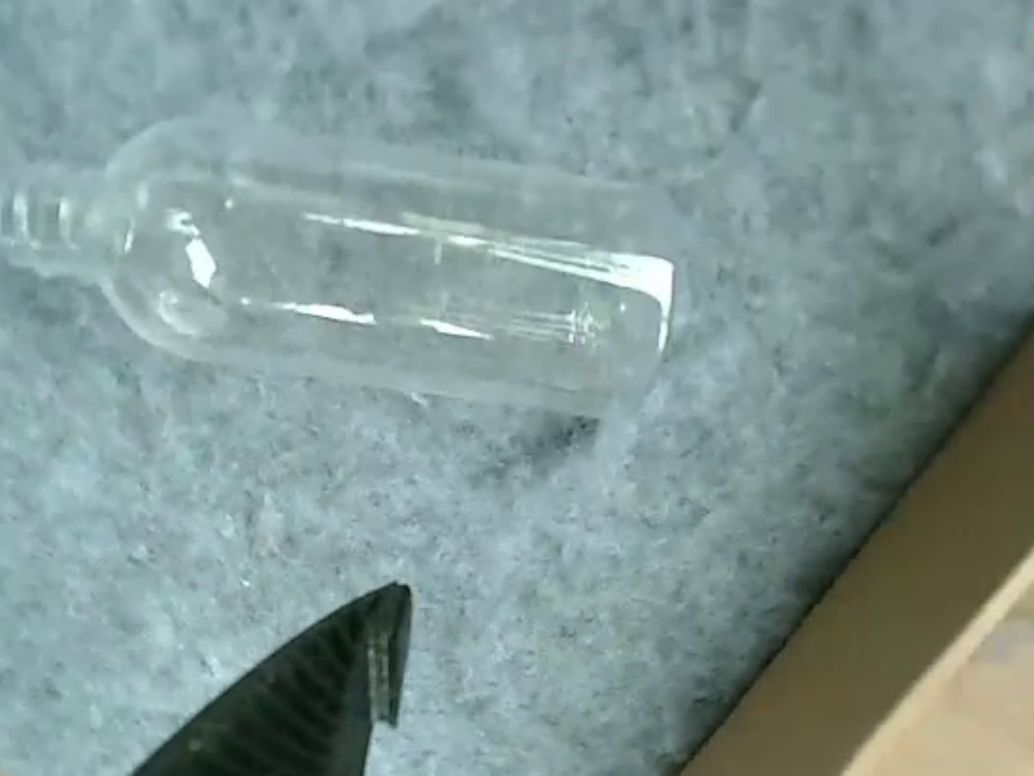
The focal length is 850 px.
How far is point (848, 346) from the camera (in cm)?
18.5
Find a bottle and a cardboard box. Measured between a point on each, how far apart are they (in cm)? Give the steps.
Bottle: at (389, 282), depth ≈ 17.4 cm
Cardboard box: at (916, 661), depth ≈ 16.8 cm
Offset across the image ≈ 12.9 cm
Depth offset = 17.4 - 16.8 = 0.6 cm
Total distance = √(offset across the image² + depth offset²) = √(12.9² + 0.6²) = 12.9 cm
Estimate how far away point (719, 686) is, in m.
0.21
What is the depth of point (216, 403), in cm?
18.0
